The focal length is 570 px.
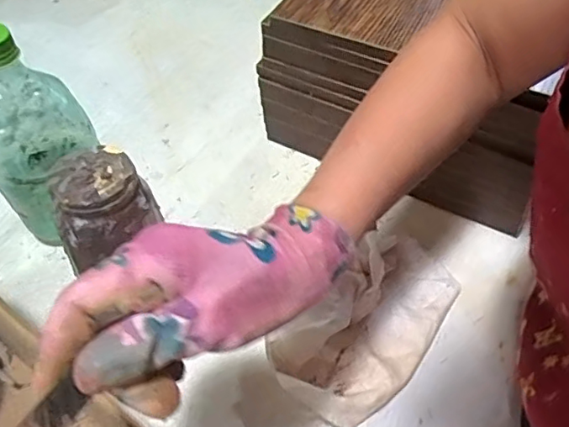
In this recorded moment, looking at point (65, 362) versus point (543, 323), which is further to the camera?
point (543, 323)

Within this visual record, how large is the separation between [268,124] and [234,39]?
0.218 metres

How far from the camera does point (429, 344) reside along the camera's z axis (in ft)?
1.544

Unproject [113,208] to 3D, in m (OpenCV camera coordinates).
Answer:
(-0.114, -0.004, 0.388)

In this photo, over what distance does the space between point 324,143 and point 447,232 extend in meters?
0.150

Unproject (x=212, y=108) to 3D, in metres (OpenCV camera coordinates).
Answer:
(-0.083, -0.123, 0.662)

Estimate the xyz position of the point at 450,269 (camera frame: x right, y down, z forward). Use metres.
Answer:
(0.151, 0.051, 0.513)

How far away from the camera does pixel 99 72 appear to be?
2.289 ft

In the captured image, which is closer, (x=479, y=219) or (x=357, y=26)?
(x=357, y=26)

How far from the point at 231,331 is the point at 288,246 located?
52mm

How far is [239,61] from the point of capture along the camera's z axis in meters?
0.710

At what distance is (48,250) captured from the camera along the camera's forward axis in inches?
21.34

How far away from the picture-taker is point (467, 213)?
541mm

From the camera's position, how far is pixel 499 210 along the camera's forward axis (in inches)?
20.57

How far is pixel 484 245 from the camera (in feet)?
1.750

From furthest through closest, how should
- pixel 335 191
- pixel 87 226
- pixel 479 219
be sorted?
pixel 479 219
pixel 87 226
pixel 335 191

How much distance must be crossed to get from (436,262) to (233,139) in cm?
25.9

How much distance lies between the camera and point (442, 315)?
0.485 meters

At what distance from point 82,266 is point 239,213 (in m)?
0.176

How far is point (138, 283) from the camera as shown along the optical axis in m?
0.237

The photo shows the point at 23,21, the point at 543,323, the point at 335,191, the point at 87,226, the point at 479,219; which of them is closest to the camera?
the point at 335,191

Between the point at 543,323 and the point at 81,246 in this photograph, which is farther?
the point at 81,246

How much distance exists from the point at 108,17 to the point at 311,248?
0.630 meters
